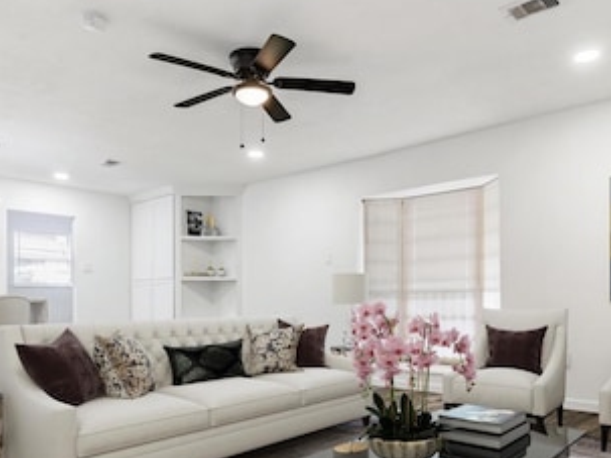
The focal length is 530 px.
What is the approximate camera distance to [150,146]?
6004mm

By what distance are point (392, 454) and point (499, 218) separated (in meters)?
3.66

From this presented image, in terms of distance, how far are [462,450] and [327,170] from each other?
4968mm

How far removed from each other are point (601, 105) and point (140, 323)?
4.09m

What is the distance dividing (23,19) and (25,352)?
199 cm

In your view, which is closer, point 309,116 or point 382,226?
point 309,116

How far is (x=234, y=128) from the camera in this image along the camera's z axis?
5.43 m

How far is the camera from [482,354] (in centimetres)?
413

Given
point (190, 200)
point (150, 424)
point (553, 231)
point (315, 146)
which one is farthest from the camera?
point (190, 200)

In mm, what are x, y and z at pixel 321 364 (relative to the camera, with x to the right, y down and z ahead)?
(132, 1081, 4051)

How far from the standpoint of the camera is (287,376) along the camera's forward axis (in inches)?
143

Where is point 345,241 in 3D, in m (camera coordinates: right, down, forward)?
(0.50, 0.19, 6.49)

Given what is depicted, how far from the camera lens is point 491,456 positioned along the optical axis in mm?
2045

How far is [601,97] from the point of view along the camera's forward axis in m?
4.50

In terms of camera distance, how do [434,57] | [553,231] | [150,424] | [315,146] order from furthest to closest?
[315,146]
[553,231]
[434,57]
[150,424]

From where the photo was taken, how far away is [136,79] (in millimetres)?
4234

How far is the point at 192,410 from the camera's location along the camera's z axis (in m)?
2.79

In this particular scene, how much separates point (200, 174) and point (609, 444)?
18.6 feet

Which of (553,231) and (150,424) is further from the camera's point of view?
(553,231)

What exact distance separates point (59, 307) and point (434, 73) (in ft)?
21.0

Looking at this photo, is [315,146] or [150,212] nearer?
[315,146]

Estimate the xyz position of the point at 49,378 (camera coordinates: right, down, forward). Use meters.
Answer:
(-1.28, 0.76, 2.61)

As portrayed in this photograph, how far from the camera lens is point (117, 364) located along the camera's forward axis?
9.64 ft
